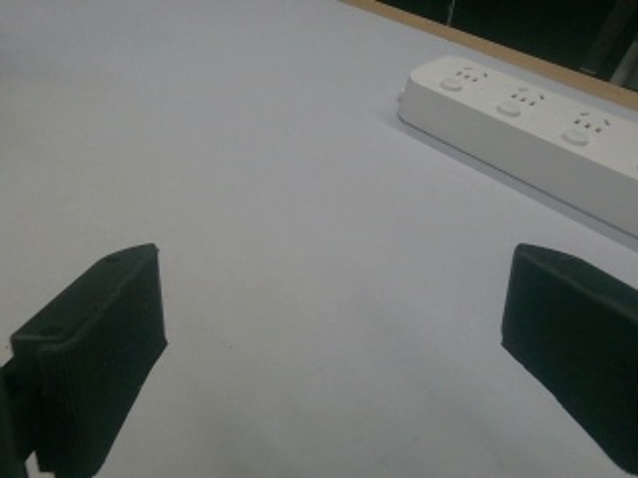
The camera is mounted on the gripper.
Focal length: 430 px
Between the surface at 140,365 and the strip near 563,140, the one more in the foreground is the surface at 140,365.
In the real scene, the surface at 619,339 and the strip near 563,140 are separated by 22.2 centimetres, point to point.
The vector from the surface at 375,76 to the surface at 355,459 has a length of 31.1 centimetres.
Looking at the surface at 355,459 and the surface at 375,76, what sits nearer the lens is the surface at 355,459.
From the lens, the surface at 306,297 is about 19.7 centimetres away.
